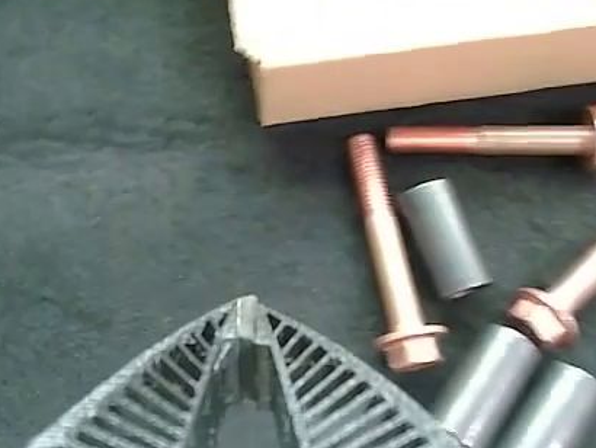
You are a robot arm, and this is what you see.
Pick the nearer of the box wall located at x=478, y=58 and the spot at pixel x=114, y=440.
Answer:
The spot at pixel x=114, y=440.
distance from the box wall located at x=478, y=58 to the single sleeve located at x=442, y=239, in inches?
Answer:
2.1 in.
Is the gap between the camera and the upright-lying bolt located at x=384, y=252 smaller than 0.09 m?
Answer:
Nope.
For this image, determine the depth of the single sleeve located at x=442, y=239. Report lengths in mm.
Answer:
201 mm.
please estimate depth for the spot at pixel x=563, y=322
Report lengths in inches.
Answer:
7.4 in.
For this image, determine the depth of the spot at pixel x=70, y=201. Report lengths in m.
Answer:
0.204 m.
